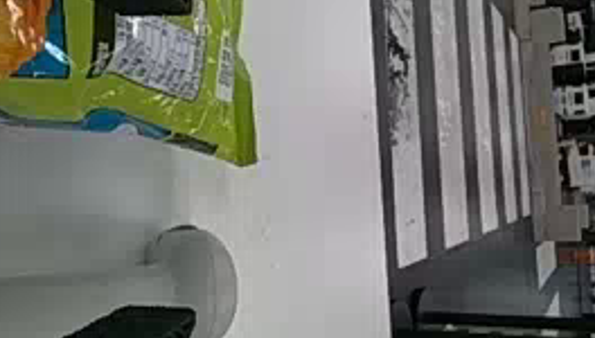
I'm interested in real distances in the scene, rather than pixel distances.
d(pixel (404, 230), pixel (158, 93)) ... 2.35 meters
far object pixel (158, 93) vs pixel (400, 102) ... pixel (400, 102)
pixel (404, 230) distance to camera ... 2.49 meters
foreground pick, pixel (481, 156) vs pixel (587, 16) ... pixel (481, 156)
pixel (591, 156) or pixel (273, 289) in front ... pixel (273, 289)
